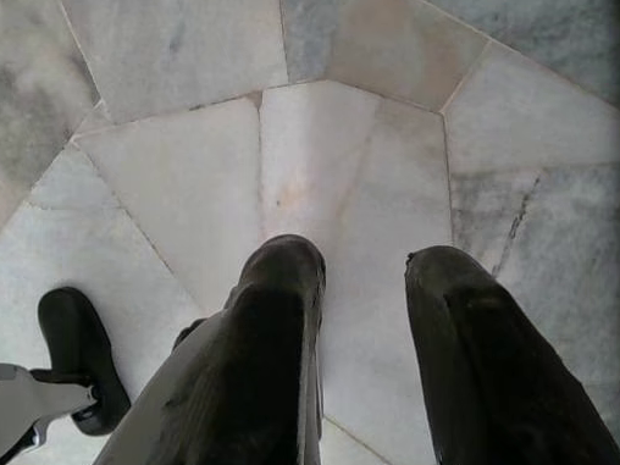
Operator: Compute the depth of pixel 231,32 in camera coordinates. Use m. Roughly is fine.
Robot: That's 0.64 m.
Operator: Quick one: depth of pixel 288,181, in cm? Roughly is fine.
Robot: Looks like 65 cm.
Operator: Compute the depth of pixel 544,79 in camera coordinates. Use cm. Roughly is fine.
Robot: That's 64 cm.
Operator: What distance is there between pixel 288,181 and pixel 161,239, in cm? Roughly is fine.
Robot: Roughly 18 cm in a straight line.
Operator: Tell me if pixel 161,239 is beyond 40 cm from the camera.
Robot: Yes.
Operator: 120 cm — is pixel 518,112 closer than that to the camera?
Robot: Yes.
